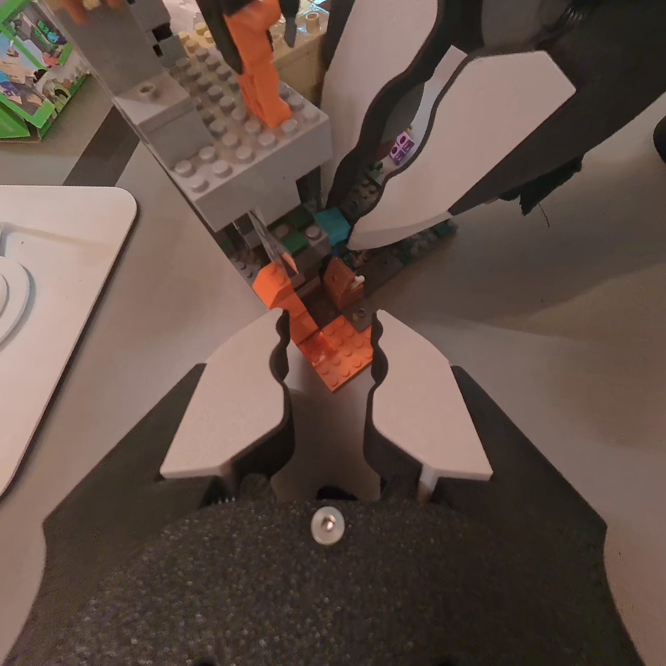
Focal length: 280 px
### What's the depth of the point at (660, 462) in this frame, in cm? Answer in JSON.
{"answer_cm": 12.7}

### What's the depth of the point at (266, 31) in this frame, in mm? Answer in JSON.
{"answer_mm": 68}

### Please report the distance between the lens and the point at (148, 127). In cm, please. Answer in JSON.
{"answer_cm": 7.4}

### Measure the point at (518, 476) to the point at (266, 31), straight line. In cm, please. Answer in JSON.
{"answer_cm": 12.0}

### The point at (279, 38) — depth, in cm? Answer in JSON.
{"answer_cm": 9.6}

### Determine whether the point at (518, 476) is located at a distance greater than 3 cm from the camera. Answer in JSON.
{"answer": true}

